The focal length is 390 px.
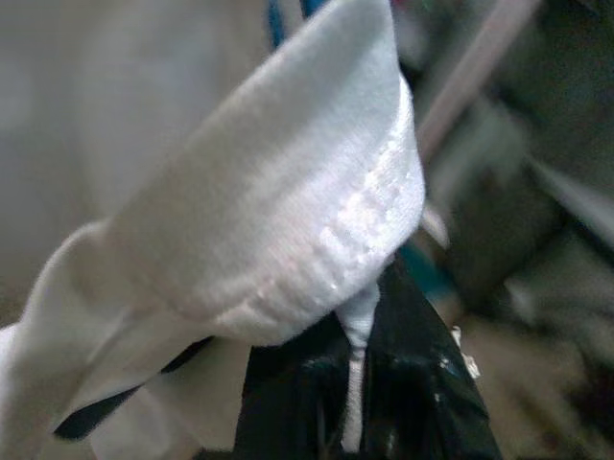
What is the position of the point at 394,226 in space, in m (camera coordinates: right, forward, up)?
(0.014, 0.062, 0.001)

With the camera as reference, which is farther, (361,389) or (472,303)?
(472,303)

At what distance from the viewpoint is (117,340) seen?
0.072 m

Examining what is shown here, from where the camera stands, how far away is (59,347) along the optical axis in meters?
0.073

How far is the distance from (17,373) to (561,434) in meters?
0.993

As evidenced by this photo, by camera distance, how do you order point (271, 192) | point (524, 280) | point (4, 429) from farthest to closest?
1. point (524, 280)
2. point (4, 429)
3. point (271, 192)

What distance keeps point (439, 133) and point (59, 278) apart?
0.907 meters

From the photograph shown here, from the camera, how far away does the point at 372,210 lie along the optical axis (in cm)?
6.0

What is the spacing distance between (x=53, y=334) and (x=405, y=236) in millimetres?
67

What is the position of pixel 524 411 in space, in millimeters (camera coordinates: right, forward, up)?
(476, 848, -402)

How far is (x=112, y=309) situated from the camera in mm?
68

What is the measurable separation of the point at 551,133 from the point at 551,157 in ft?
0.238

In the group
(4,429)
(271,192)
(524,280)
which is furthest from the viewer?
(524,280)

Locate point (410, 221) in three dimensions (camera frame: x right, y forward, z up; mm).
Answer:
(16, 63, 1)

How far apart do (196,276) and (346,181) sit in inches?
1.07

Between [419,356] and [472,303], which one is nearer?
[419,356]

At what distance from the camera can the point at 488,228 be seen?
900mm

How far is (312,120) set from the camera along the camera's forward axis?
0.184 feet

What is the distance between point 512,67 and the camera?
2.592 feet

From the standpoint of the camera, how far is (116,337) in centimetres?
7.2

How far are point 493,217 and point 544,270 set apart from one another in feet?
0.516

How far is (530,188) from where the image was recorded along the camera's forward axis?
828mm

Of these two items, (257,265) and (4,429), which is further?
(4,429)
